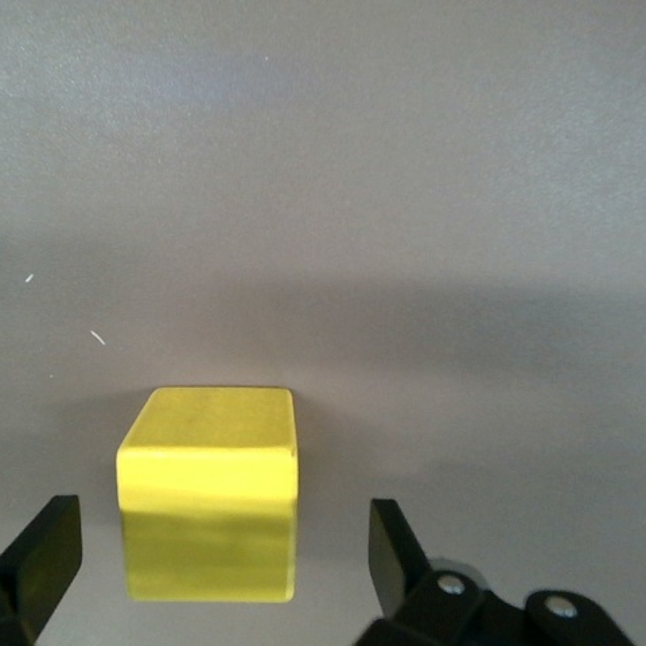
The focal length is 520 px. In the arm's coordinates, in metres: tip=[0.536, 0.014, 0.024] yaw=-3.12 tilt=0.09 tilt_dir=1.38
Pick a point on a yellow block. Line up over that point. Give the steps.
Yellow block: pixel (209, 502)
Spot straight below the gripper: (230, 514)
Offset right in the picture ≈ -0.004 m
Offset up in the picture ≈ 0.015 m
Picture right, in the arm's axes = (cos(yaw), sin(yaw)) = (cos(-3.12), sin(-3.12)) = (-1.000, -0.022)
Picture up, in the arm's axes = (-sin(yaw), cos(yaw)) = (0.022, -1.000)
Move = offset right * picture right + offset up * picture up = -0.004 * (-1.000, -0.022) + 0.015 * (0.022, -1.000) = (0.004, -0.015) m
New position = tip + move = (0.536, 0.014) + (0.004, -0.015) = (0.540, -0.001) m
Length of the move = sqrt(0.004^2 + (-0.015)^2) = 0.016 m
Lined up to begin with (within 0.02 m)? 0.016 < 0.02, so yes
